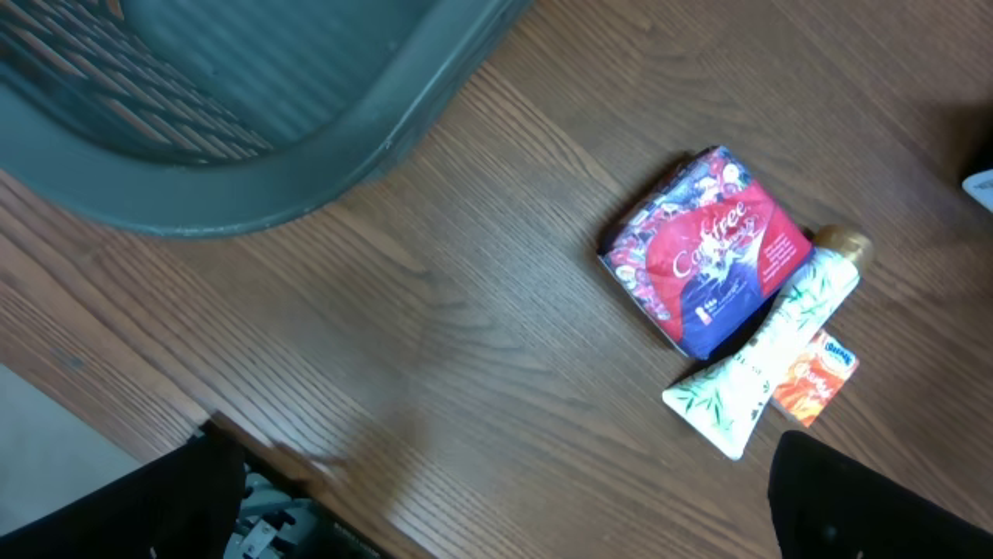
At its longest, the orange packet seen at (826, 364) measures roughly 0.074 metres.
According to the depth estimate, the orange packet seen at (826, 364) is 0.425 metres from the camera.
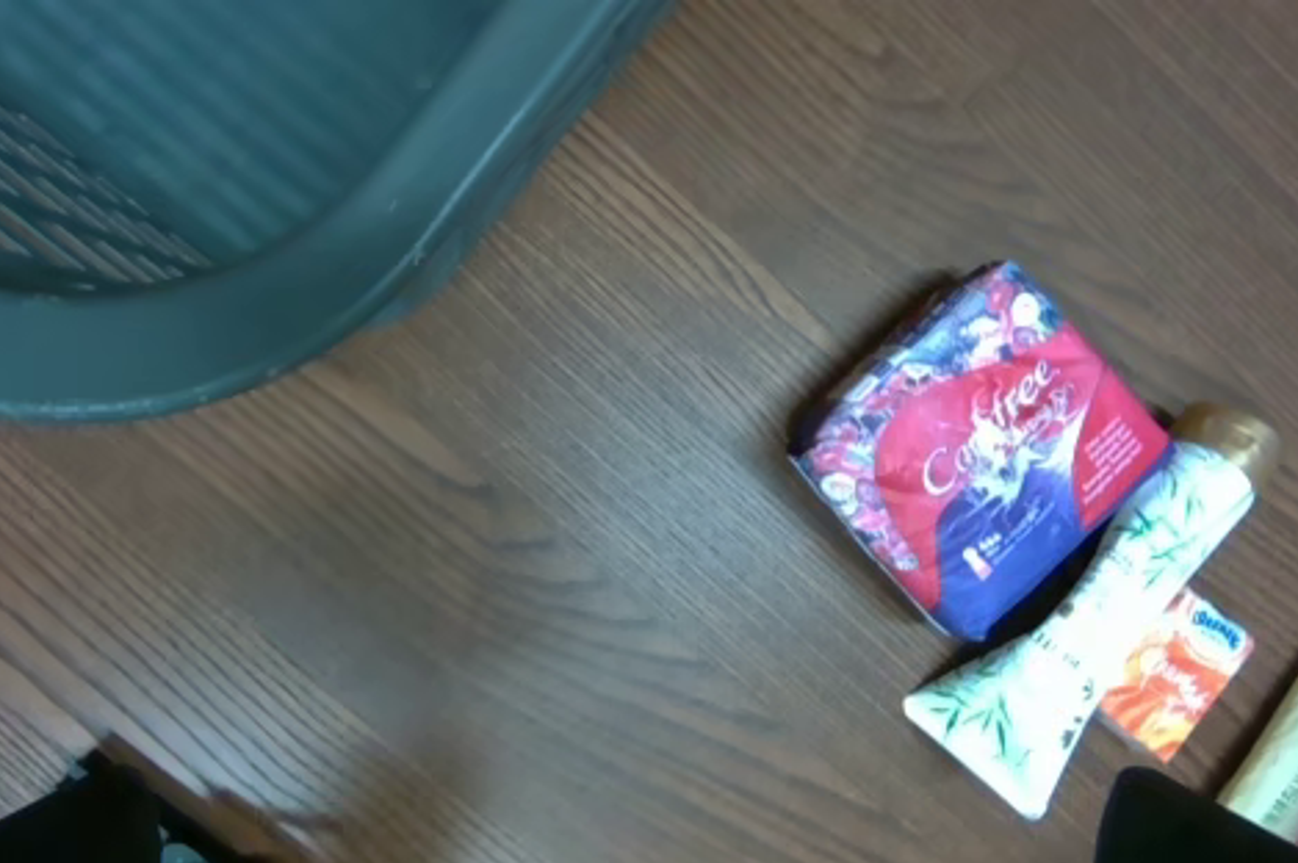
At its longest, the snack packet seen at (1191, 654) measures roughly 0.074 metres.
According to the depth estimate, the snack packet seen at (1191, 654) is 0.426 metres from the camera.
